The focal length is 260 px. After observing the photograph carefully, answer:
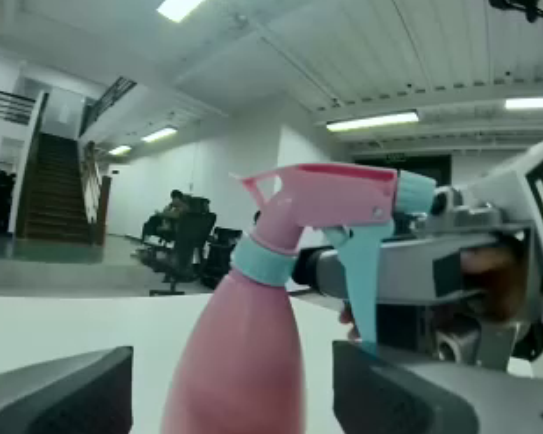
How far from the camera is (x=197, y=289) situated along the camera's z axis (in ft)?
9.083

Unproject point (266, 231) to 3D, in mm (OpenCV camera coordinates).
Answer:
(-2, 5, 102)

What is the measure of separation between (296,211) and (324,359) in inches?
14.92

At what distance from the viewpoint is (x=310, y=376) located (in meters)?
0.340

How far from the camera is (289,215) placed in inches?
4.16

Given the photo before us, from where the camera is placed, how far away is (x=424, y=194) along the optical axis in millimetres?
125

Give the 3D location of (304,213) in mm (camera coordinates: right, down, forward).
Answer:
(14, -1, 109)

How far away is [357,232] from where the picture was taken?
0.393ft

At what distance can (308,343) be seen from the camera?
0.450 m

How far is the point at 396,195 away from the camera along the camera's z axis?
0.119 m

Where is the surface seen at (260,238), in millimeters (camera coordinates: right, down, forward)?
(-4, 8, 101)

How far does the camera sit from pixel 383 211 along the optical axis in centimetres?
11.5

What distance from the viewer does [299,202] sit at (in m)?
0.109
